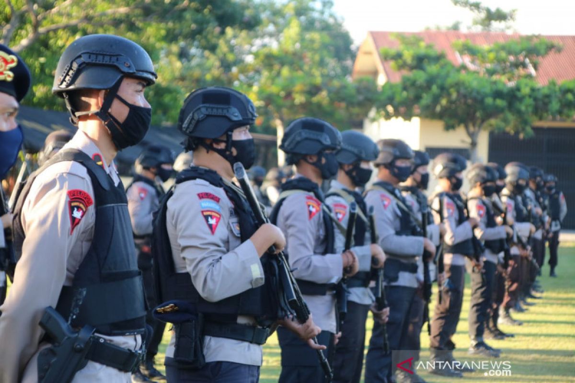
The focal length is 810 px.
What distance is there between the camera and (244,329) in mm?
3615

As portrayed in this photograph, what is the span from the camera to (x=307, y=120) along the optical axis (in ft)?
18.9

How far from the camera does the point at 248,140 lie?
3.90 m

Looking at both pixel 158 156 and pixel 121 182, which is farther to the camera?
pixel 158 156

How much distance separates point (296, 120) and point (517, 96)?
20.8 metres

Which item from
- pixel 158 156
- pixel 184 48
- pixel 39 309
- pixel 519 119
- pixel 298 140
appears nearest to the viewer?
pixel 39 309

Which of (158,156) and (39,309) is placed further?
(158,156)

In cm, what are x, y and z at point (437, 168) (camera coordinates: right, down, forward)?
(177, -27, 960)

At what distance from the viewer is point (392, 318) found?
24.1ft

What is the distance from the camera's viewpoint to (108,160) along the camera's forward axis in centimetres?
302

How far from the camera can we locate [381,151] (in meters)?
7.75

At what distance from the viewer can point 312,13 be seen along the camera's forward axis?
59.1 metres

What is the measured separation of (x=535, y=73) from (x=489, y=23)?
1336 cm

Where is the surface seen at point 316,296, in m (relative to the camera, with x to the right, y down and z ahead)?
(0.19, 0.69, 5.32)

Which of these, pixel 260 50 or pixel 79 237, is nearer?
pixel 79 237

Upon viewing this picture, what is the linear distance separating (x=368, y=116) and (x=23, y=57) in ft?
55.1

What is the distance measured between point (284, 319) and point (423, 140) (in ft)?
84.4

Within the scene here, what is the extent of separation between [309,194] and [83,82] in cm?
255

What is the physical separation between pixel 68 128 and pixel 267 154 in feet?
54.8

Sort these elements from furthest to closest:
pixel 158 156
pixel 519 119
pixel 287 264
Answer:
pixel 519 119, pixel 158 156, pixel 287 264

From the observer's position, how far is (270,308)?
12.1ft

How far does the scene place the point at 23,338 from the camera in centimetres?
262

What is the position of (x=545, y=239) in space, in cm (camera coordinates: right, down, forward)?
(581, 107, 1830)
